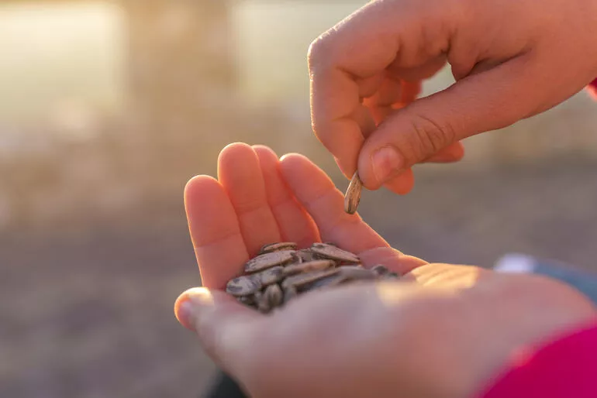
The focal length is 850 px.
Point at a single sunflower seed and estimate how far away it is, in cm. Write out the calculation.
Position in the image: (353, 194)
Endpoints: (349, 214), (357, 170)
Apparent size = sqrt((357 - 349)^2 + (214 - 170)^2) = 45 px
Actual size: about 1.4 cm
Depth = focal length * actual size / apparent size = 850 * 1.4 / 45 = 26.4 cm
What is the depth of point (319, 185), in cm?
28.7
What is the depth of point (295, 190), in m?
0.288
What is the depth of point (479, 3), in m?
0.253
